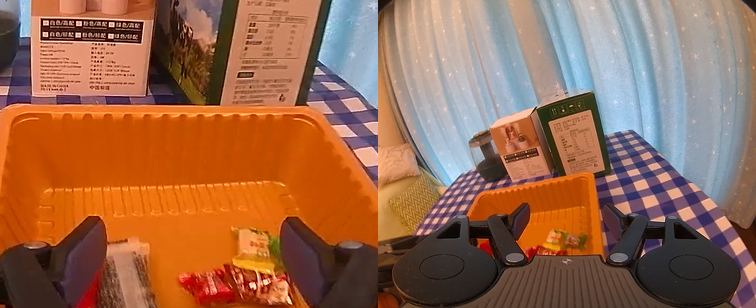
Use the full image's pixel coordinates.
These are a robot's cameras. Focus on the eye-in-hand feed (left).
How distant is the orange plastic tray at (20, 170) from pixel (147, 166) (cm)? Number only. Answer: 10.5
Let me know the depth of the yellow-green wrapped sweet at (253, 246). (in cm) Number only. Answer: 31.6
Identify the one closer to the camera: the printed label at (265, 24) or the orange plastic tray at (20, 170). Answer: orange plastic tray
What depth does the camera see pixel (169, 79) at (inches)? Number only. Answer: 20.2
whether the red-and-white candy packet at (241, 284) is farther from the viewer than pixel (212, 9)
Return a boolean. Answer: False
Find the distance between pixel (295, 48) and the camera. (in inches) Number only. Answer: 16.8
